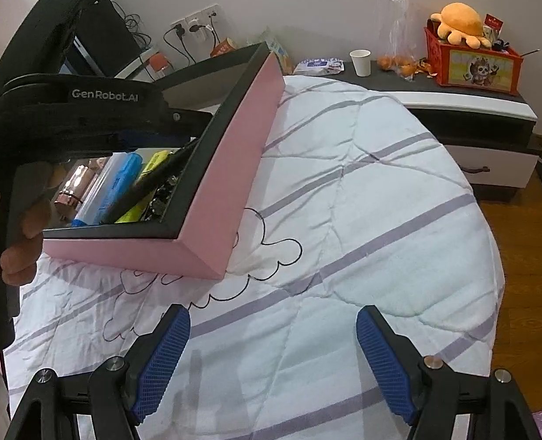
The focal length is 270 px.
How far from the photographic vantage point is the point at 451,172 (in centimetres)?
14.9

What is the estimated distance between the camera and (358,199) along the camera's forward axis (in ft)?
0.518

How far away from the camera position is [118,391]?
60mm

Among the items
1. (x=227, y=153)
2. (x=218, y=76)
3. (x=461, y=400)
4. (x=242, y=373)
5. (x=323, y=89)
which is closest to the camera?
(x=461, y=400)

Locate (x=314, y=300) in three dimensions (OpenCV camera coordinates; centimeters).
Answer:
(2.2, 4.0, 13.1)

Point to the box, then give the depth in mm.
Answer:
[224, 185], 167 mm

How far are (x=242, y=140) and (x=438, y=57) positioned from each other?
0.870 metres

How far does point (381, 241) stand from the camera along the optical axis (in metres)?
0.137

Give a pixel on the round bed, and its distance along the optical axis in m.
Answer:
(364, 224), 0.146 m

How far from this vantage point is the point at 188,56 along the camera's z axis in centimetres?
103.8

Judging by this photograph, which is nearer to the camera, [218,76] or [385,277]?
[385,277]

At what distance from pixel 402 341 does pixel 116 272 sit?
209 millimetres

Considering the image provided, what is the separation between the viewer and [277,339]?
0.411 feet

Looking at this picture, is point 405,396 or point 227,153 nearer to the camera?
point 405,396

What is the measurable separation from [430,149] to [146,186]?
22.8 centimetres

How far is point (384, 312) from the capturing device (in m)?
0.115

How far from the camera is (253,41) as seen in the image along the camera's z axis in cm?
93.7

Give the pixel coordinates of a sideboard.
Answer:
(474, 101)

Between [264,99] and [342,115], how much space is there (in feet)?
0.228

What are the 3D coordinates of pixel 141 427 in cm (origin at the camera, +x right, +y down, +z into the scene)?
(-7.8, 12.2, 11.2)
